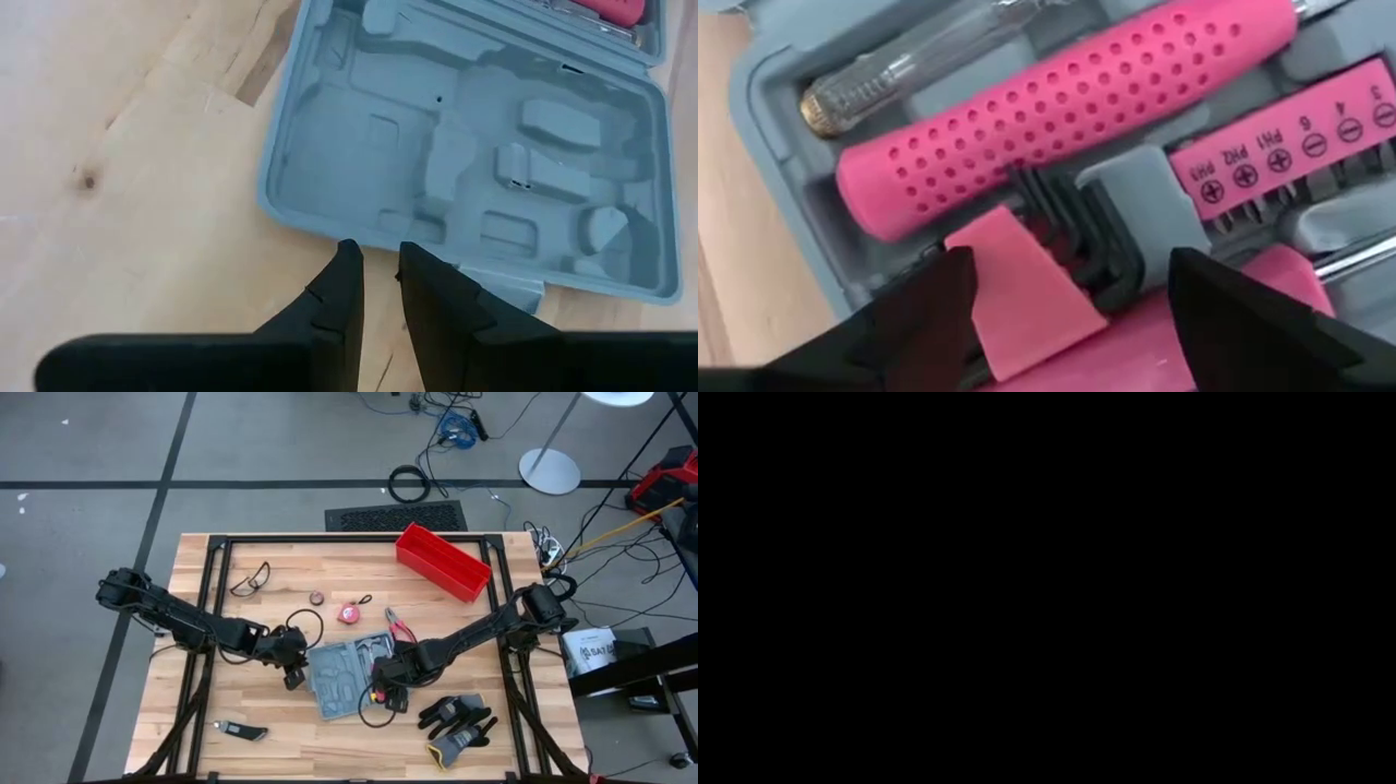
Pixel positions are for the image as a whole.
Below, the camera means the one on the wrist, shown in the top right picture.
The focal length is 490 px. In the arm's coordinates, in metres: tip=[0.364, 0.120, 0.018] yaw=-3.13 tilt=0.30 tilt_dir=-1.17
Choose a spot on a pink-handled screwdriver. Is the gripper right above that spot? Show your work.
Pink-handled screwdriver: pixel (1100, 379)
Going straight down, the gripper lands at: (1070, 265)
Gap right in the image ≈ 0.008 m
Gap up in the image ≈ -0.025 m
Image right, in the arm's axes = (cos(yaw), sin(yaw)) = (cos(-3.13), sin(-3.13)) = (-1.000, -0.012)
Image up, in the arm's axes = (-sin(yaw), cos(yaw)) = (0.012, -1.000)
Move = gap right × image right + gap up × image up = 0.008 × (-1.000, -0.012) + (-0.025) × (0.012, -1.000) = (-0.008, 0.025) m
New position = tip + move = (0.364, 0.120) + (-0.008, 0.025) = (0.356, 0.145) m
Distance to move = √((-0.008)² + 0.025²) = 0.026 m
Lined up (within 0.02 m)? 0.026 ≥ 0.02, so no
